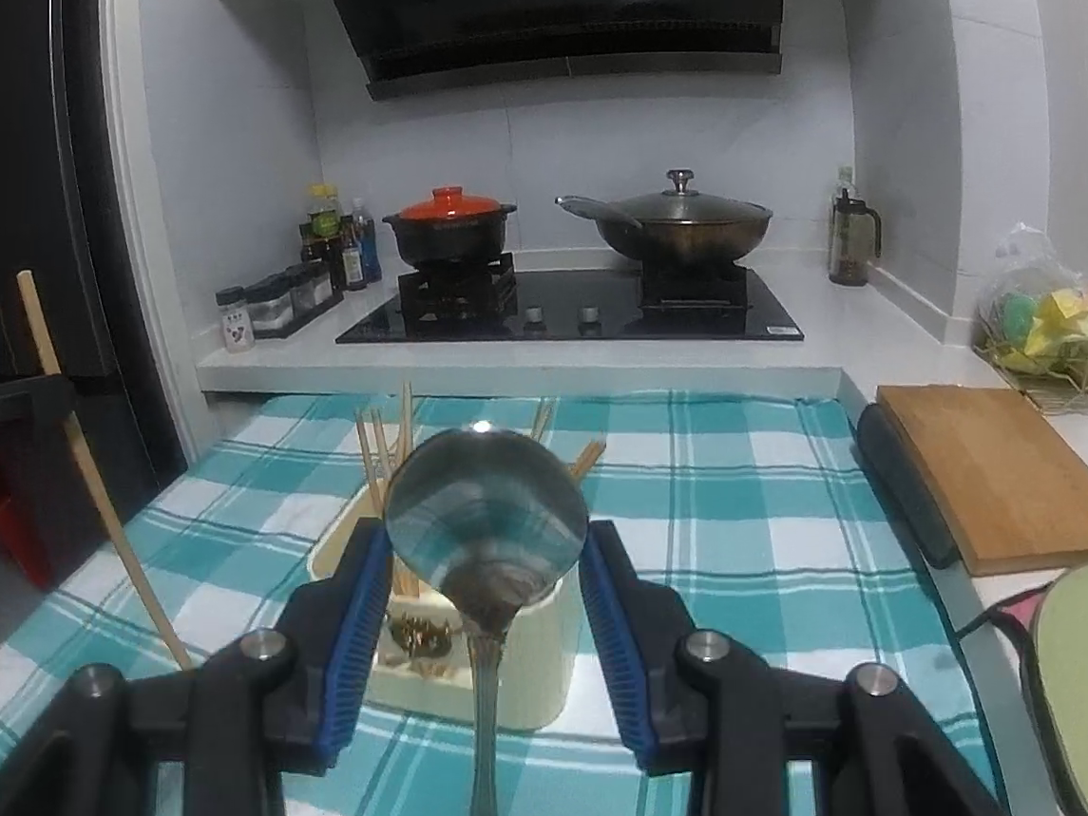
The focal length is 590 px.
Can you tell me which is farther away, the wok at (669, 220) or the teal checked cloth at (731, 482)? The wok
The red-lidded pot at (450, 225) — real length? Roughly is fine. 21cm
What's the distance from my viewpoint to the cream utensil holder at (541, 662)? Roughly is fine. 32cm
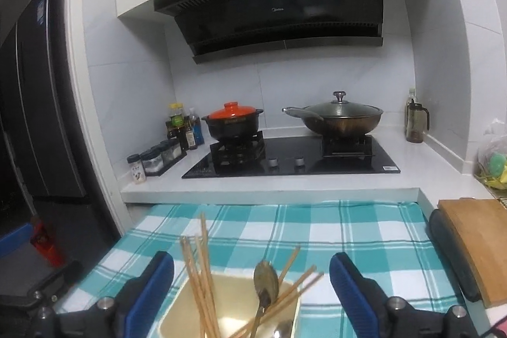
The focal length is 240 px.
Can you tell me which is farther away, the brass-coloured spoon at (265, 284) or the orange-lidded pot at (233, 121)? The orange-lidded pot
The orange-lidded pot at (233, 121) — real length? Roughly is fine. 21cm
What's the distance from my viewpoint to the lidded wok at (340, 117)? Roughly is fine. 70cm
